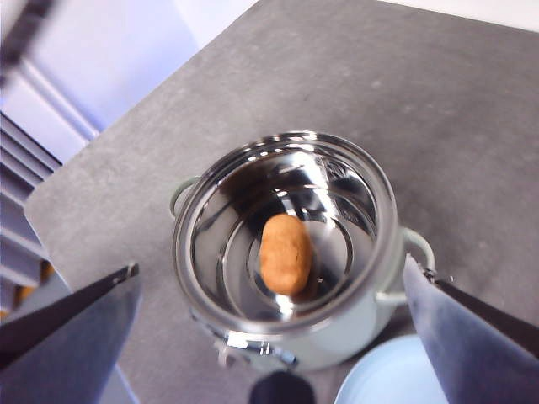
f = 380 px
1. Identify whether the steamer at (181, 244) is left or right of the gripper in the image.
left
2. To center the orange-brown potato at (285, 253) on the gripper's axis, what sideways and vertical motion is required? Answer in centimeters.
1.1 cm to the right, 12.4 cm down
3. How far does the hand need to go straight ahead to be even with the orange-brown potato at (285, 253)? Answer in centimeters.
23.6 cm
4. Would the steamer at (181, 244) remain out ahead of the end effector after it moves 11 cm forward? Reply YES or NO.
YES
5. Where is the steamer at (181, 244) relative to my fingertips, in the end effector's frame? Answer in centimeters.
10.2 cm to the left, 12.1 cm down, 25.1 cm forward
